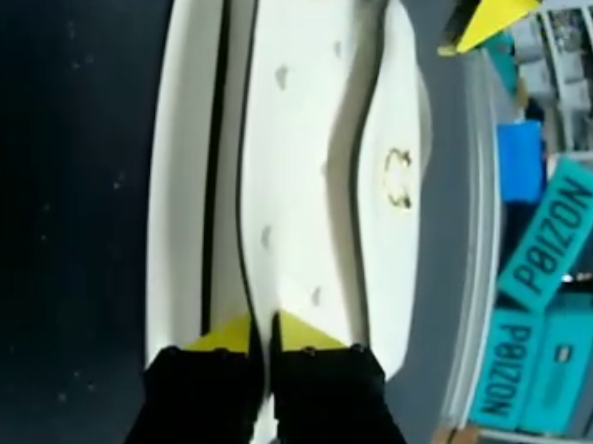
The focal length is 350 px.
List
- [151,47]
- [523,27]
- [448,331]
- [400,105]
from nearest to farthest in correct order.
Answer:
[151,47], [400,105], [448,331], [523,27]

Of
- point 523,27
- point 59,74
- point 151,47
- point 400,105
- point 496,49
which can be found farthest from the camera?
point 523,27

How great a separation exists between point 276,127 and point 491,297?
34.23 inches

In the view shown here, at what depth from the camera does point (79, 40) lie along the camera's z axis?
0.092 metres

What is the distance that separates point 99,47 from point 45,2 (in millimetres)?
27

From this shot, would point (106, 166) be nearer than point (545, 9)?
Yes

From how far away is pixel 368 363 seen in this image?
3.12 inches

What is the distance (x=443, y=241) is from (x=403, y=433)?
22.9cm

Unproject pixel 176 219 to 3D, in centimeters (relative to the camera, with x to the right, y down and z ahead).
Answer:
(-4.5, 0.0, 12.9)

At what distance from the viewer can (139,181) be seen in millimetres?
117

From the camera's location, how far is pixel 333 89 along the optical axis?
0.389 ft

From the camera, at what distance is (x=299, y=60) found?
104 mm

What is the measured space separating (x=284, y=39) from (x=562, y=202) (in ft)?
2.723

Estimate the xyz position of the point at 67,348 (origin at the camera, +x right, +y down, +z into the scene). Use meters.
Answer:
(-0.076, 0.046, 0.097)

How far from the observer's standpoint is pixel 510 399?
0.755 m

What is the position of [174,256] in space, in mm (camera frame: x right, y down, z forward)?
(-46, 14, 129)

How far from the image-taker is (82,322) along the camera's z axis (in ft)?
0.334

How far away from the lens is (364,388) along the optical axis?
72 millimetres

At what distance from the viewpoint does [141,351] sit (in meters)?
0.120

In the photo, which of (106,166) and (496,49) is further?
(496,49)

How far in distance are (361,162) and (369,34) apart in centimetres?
5.9

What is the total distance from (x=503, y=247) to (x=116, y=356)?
915mm

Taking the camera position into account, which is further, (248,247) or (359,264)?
(359,264)
